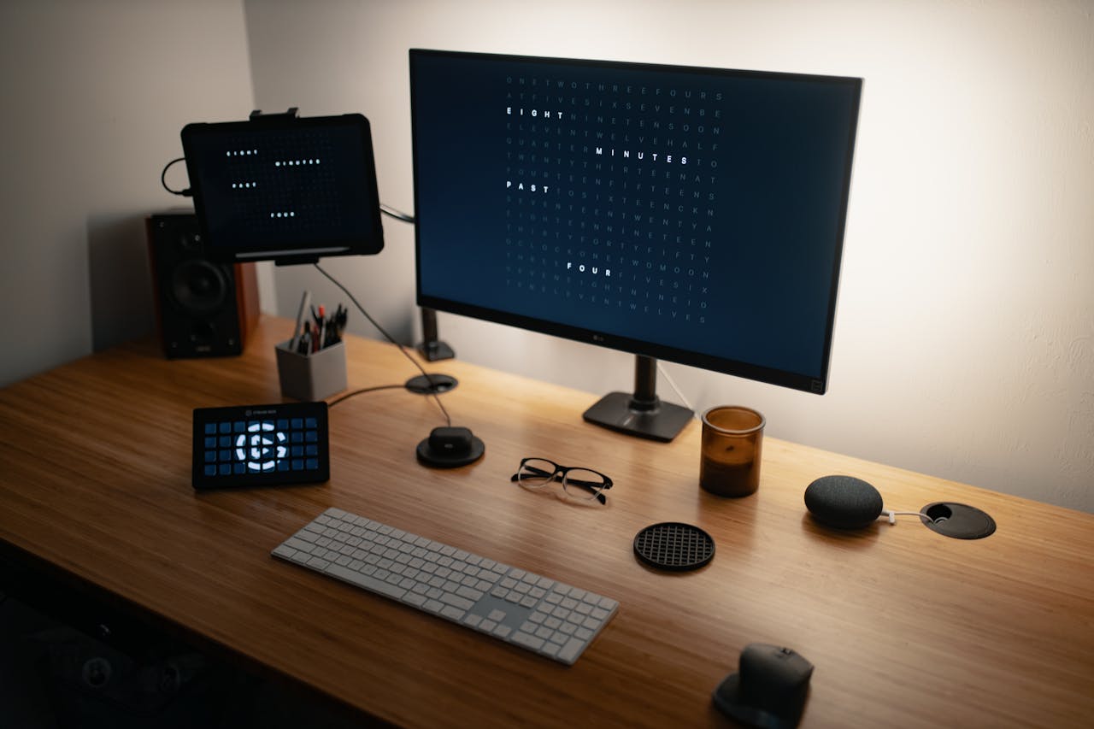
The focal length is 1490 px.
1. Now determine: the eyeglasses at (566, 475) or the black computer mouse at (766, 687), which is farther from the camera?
the eyeglasses
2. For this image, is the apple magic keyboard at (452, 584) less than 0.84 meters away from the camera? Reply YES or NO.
NO
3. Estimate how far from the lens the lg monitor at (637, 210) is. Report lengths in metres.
1.92 meters
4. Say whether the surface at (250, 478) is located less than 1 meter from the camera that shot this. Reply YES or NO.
NO
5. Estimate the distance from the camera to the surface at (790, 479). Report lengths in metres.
1.93 meters
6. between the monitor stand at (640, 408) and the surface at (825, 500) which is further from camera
the monitor stand at (640, 408)
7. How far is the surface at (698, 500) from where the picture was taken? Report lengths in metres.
1.89 meters
